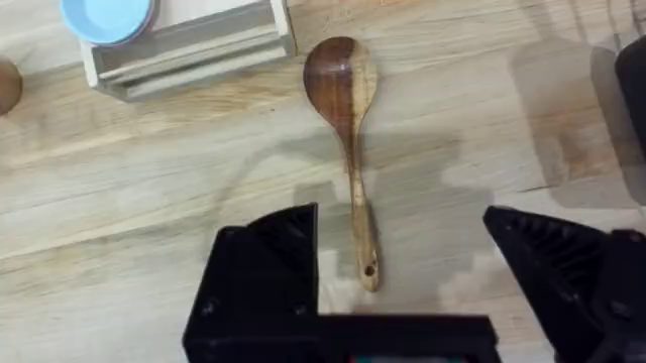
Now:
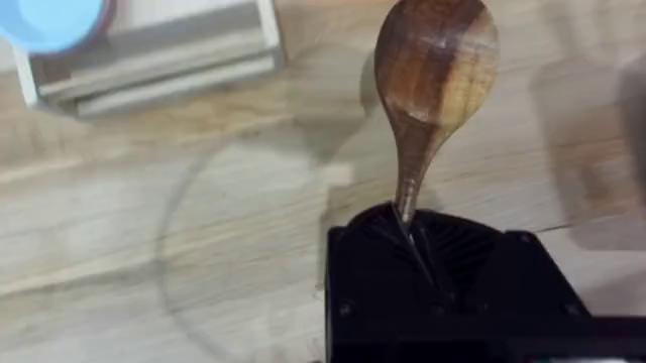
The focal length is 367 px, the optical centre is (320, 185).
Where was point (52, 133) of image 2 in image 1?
[107, 113]
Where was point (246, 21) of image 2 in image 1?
[261, 17]
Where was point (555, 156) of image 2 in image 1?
[534, 125]
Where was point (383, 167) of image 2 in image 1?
[380, 137]
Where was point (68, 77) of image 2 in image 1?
[121, 65]
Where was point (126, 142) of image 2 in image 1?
[165, 119]
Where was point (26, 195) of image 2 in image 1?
[86, 163]
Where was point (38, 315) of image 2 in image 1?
[94, 262]
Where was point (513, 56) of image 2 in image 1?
[494, 38]
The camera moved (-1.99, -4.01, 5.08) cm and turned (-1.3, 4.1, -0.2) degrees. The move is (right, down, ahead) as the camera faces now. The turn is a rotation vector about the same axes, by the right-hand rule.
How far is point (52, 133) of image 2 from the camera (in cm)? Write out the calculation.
In image 1: (107, 113)
Lens distortion: small
Corrected for the turn = (107, 113) rotated by (1.3, -4.1, 0.2) degrees = (69, 100)
Parallax in y = 100 − 133 = -33 px
Pixels from centre = 100 − 185 = -85 px
Depth = (focal length × move down − pixels from centre × move ahead) / parallax = (367 × (-4.01) − (-85) × 5.08) / (-33) = (-1471.67 − (-431.8)) / (-33) = -1039.87 / (-33) = 31.5 cm
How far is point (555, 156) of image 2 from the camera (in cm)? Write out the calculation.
In image 1: (534, 125)
Lens distortion: small
Corrected for the turn = (534, 125) rotated by (1.3, -4.1, 0.2) degrees = (501, 120)
Parallax in x = 501 − 555 = -54 px
Pixels from centre = 501 − 320 = 181 px
Depth = (focal length × move right − pixels from centre × move ahead) / parallax = (367 × (-1.99) − 181 × 5.08) / (-54) = (-730.33 − 919.48) / (-54) = -1649.81 / (-54) = 30.6 cm
